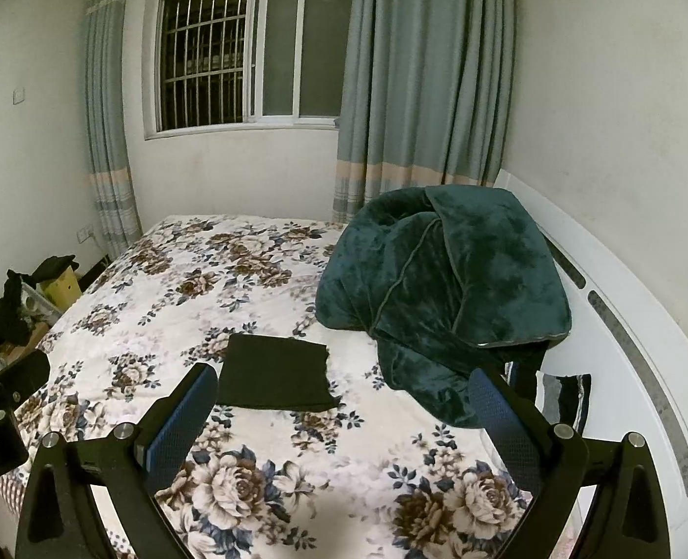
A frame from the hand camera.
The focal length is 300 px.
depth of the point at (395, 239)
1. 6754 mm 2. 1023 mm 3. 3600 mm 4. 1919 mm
2
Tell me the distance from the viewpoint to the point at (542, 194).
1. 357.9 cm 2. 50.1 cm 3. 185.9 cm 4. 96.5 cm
4
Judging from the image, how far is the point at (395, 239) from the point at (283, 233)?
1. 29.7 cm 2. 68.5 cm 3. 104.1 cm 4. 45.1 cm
2
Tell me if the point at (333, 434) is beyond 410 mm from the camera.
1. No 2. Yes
2
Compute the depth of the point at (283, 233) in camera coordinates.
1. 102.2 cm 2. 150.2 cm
2
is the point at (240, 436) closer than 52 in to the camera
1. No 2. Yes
2
